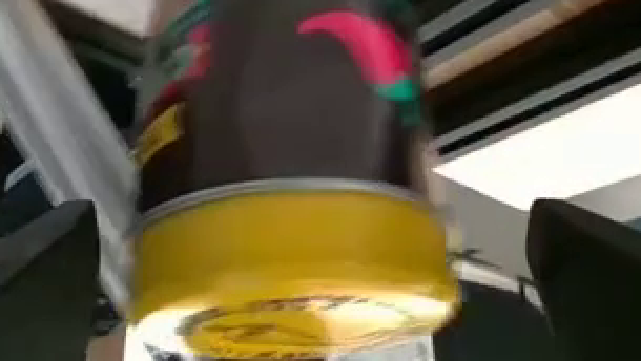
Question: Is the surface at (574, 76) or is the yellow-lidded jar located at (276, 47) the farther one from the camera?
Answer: The surface at (574, 76).

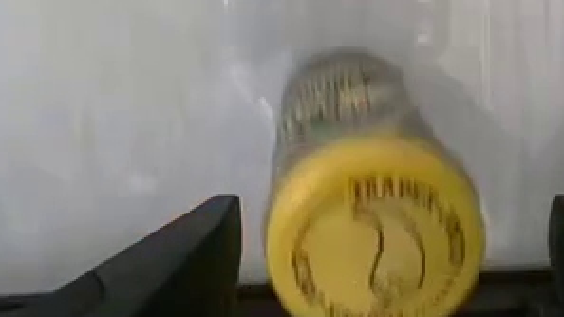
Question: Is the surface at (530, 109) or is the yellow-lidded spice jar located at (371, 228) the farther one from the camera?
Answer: The surface at (530, 109).

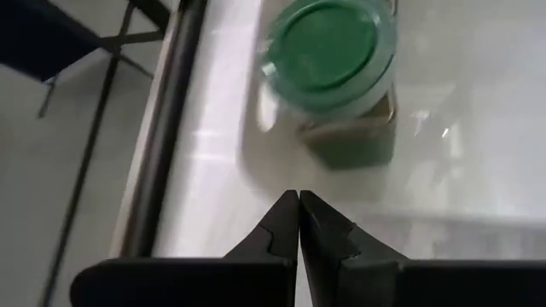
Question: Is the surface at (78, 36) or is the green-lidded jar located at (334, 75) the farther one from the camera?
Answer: The surface at (78, 36).

